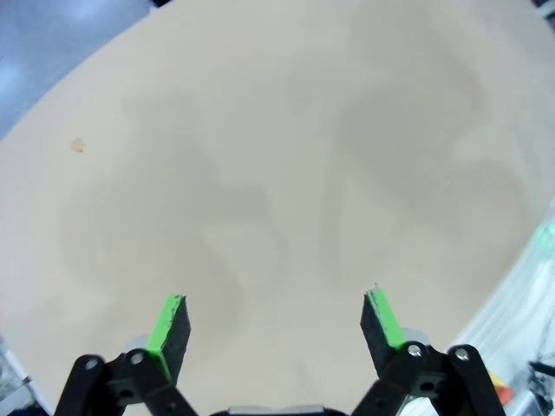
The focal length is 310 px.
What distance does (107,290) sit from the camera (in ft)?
1.00

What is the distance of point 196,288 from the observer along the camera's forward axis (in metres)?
0.32

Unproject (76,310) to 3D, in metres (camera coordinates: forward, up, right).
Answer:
(0.299, -0.112, -0.230)

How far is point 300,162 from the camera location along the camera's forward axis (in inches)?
13.55

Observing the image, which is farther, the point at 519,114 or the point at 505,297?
the point at 505,297

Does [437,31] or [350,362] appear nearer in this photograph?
[350,362]

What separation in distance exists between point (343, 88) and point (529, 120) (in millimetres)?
358

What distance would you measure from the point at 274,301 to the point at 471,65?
45.3 centimetres

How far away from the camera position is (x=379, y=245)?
35.0 cm

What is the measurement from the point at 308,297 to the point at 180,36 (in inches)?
13.71

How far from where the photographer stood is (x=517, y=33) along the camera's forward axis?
42.0 centimetres

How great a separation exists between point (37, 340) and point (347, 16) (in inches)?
23.05

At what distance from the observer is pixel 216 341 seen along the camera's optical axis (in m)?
0.32

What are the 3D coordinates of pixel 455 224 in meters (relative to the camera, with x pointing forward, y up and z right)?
(0.366, -0.015, 0.233)

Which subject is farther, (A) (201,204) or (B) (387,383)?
(A) (201,204)

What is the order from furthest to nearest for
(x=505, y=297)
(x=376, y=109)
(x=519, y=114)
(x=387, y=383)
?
1. (x=505, y=297)
2. (x=519, y=114)
3. (x=376, y=109)
4. (x=387, y=383)

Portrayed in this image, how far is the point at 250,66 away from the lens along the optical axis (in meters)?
0.34

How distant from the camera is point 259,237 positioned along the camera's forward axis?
0.33 meters

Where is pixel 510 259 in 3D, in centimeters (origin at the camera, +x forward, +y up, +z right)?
(37.7, -6.9, 34.9)

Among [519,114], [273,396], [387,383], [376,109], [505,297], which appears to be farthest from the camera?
[505,297]

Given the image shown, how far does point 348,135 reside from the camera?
35.3 centimetres

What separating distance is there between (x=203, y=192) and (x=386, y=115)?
238 mm

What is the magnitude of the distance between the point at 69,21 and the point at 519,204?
75.09 inches
